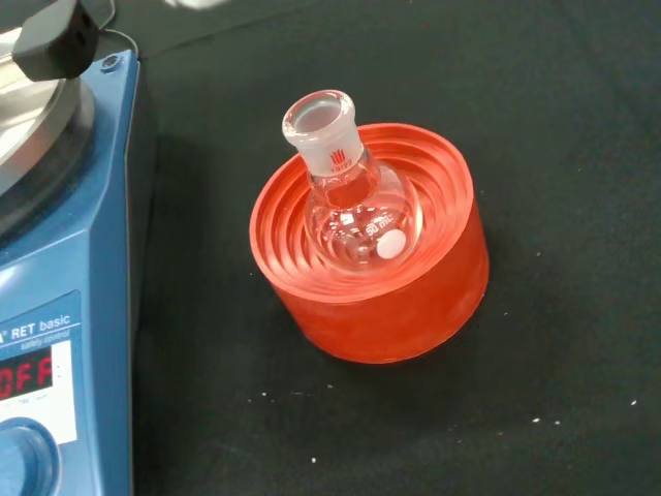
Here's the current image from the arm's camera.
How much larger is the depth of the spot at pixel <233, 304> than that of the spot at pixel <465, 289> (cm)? 5.5 cm
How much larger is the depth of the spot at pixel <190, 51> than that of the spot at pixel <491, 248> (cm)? 18.1 cm
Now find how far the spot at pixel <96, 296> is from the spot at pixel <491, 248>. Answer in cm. 17.0 cm
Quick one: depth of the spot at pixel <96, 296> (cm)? 26.3 cm
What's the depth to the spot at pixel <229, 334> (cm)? 29.5 cm
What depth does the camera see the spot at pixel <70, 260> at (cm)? 26.7 cm
